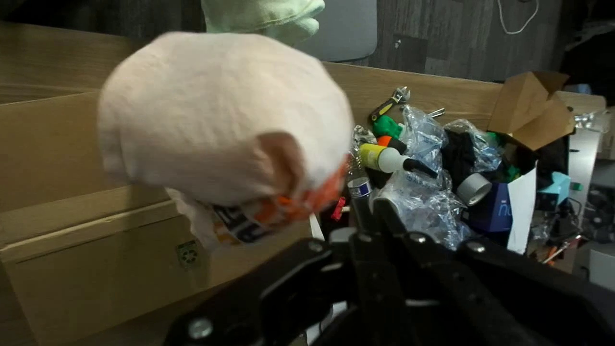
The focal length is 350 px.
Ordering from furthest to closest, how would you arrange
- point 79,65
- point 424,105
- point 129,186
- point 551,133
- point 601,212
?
1. point 601,212
2. point 551,133
3. point 424,105
4. point 79,65
5. point 129,186

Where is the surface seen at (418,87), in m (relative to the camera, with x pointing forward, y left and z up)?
(1.096, -0.341, 0.273)

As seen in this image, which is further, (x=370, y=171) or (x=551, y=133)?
(x=551, y=133)

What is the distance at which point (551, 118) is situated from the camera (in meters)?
1.19

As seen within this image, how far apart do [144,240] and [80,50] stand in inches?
16.26

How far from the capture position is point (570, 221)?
1592mm

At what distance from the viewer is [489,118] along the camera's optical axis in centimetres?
127.5

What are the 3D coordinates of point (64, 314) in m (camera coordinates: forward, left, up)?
(0.516, 0.358, -0.204)

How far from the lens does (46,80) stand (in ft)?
2.19

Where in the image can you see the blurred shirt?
[216, 110]

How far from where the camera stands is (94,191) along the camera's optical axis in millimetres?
507

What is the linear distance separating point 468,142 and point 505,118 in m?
0.24

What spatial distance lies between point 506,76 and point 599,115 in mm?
851

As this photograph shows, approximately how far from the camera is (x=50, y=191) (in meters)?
0.48

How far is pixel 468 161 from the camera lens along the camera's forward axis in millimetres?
1079

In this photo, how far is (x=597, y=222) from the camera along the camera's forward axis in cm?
183.8

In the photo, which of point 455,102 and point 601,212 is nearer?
point 455,102

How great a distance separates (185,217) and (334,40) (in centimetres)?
76.3
